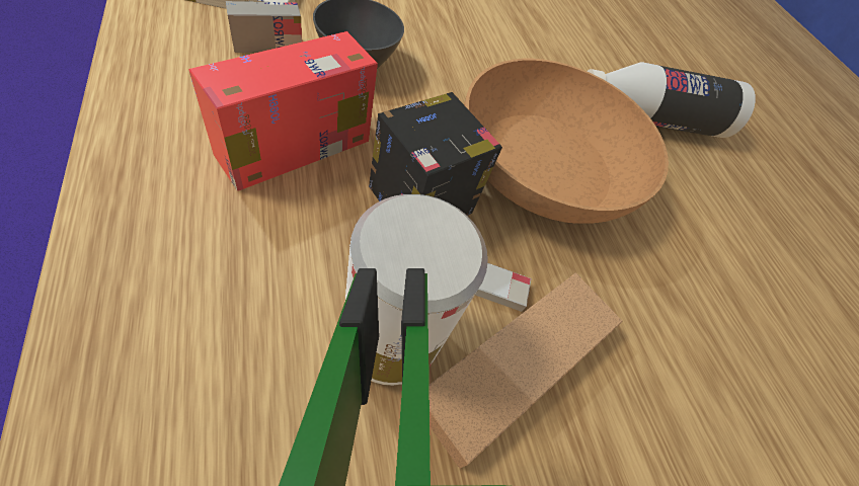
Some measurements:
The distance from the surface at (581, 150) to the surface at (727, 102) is 0.170 m.
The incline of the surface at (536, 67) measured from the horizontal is 85 deg.
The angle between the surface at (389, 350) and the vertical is 0 deg.
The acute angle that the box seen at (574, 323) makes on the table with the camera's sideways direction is 39 deg.
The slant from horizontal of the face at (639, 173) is 57 deg.
